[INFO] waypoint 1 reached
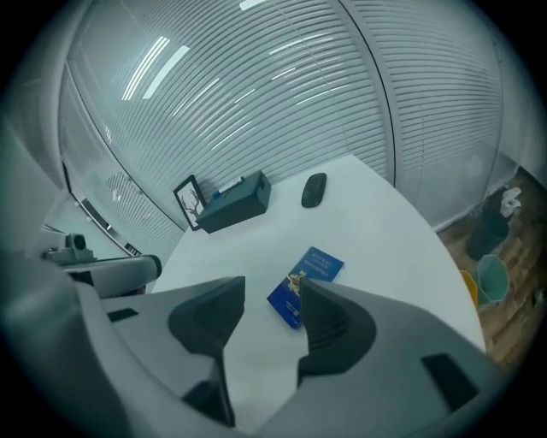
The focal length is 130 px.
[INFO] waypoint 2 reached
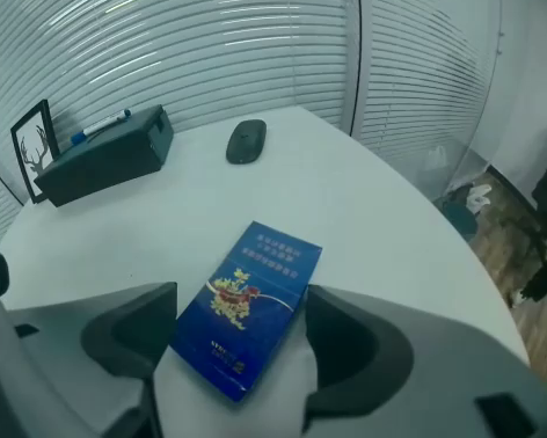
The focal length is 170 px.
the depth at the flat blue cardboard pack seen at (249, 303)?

0.097 m

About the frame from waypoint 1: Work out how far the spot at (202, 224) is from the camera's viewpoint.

0.392 m

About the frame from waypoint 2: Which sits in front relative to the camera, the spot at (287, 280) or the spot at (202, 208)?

the spot at (287, 280)

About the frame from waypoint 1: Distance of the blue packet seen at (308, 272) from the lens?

0.161 m

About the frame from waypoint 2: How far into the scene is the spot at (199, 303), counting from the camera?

0.095 m

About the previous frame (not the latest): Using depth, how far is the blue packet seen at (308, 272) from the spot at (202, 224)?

0.367 m

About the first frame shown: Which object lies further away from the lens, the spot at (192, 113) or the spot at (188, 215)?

the spot at (188, 215)

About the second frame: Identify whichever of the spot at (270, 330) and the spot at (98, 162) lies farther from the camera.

the spot at (98, 162)

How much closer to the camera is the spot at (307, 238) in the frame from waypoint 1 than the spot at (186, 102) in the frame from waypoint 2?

0.061 m

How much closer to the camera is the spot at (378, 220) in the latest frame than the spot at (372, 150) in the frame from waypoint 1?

0.192 m

